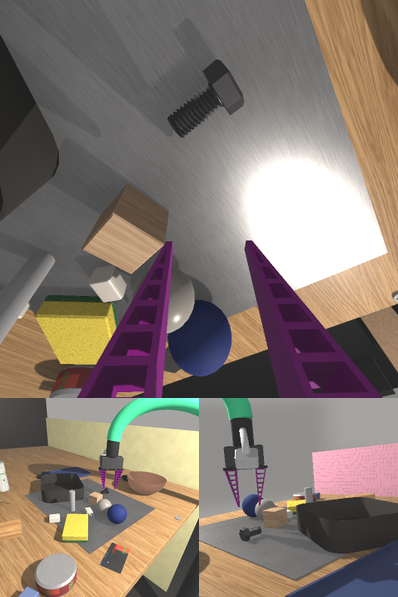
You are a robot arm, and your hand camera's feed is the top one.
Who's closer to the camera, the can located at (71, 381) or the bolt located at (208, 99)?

The bolt

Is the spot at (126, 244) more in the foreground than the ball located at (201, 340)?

Yes

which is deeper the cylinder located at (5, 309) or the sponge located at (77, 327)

The sponge

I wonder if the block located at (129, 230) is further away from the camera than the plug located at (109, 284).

No

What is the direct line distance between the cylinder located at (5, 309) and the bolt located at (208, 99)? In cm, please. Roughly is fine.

20 centimetres

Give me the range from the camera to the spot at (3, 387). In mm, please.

367 millimetres

